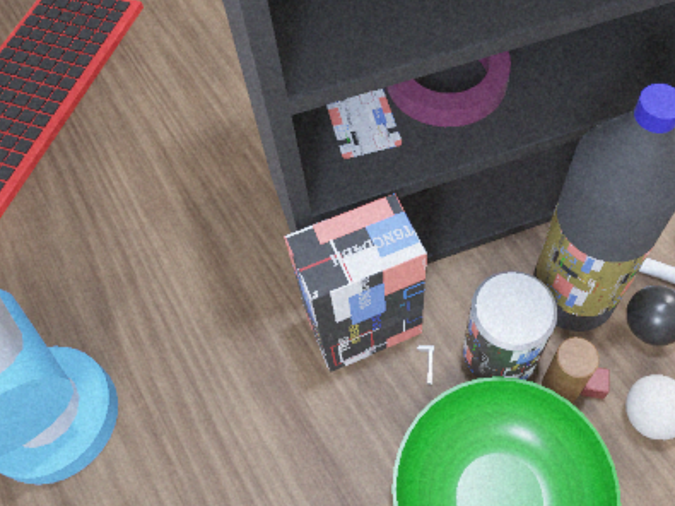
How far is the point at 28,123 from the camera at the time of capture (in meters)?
0.894

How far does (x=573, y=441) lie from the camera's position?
67.1 cm

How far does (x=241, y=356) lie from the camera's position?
2.494 ft

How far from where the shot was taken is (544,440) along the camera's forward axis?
2.254 ft

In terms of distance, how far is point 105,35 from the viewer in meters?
0.946

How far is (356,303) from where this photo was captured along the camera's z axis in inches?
24.74

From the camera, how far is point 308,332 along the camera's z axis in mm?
766

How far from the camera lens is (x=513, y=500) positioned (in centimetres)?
67.5
